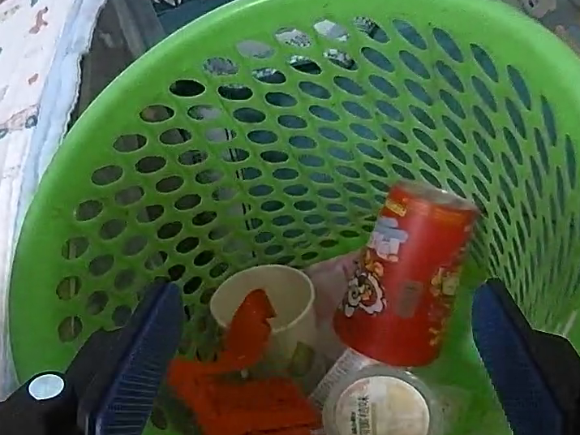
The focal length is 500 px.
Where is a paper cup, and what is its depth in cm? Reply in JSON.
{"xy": [292, 334], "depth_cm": 29.4}
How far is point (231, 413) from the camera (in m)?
0.23
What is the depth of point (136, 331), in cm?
9.2
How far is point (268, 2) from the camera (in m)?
0.27
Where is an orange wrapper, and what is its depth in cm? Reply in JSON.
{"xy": [250, 411], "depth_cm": 23.5}
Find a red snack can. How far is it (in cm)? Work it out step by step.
Location: (404, 273)
Opposite edges: (375, 359), (446, 192)
Apparent span = √((446 − 375)² + (359 − 192)²) = 181 px
Physical span ≈ 11.1 cm
Depth = focal length × physical span / apparent span = 500 × 11.1 / 181 = 30.7 cm
